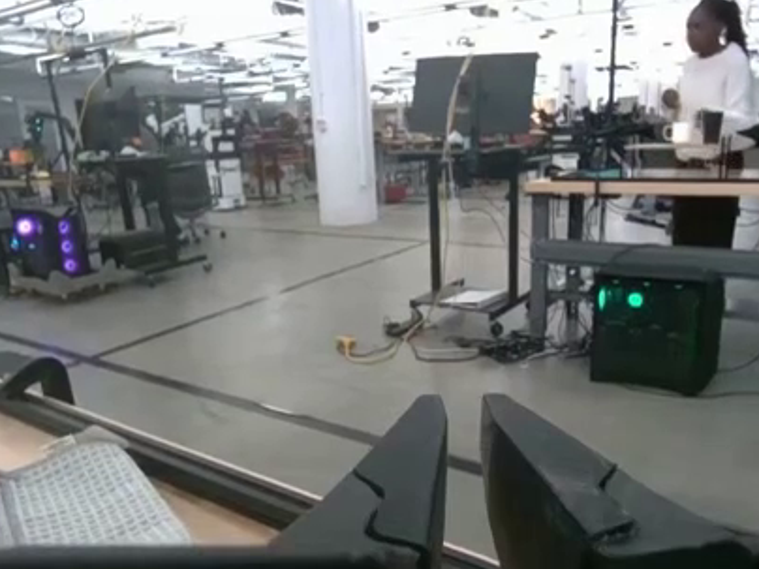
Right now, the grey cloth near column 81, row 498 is 39.2 cm from the gripper tips.
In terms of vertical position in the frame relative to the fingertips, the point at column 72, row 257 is further up.
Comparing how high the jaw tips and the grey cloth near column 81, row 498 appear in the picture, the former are higher.
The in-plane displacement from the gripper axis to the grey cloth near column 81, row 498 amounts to 22.8 cm to the left and 20.7 cm down.
